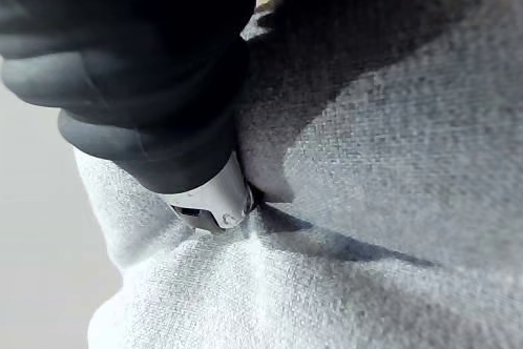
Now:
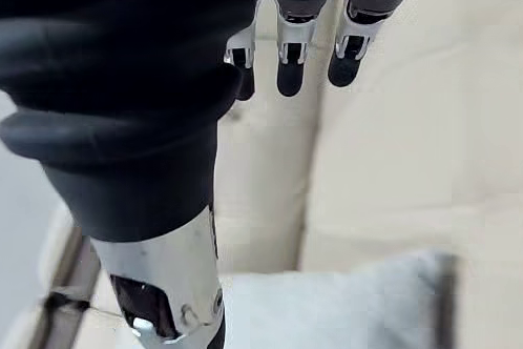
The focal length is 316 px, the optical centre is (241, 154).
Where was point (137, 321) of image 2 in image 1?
on the gripper
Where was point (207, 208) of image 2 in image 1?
on the gripper
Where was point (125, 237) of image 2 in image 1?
on the gripper
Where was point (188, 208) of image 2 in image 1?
on the gripper
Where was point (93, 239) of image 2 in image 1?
on the gripper
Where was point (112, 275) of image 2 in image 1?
on the gripper
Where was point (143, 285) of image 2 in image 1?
on the gripper
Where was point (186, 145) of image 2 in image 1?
on the gripper
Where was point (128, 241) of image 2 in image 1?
on the gripper
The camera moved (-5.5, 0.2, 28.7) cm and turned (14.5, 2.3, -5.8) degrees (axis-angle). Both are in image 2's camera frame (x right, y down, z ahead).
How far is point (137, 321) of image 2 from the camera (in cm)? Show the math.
Match in image 1: it moves with the camera, so can't triangulate
Depth by eye ≈ 7.2 cm
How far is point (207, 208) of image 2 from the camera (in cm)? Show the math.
Match in image 1: it moves with the camera, so can't triangulate
Depth by eye ≈ 7.2 cm
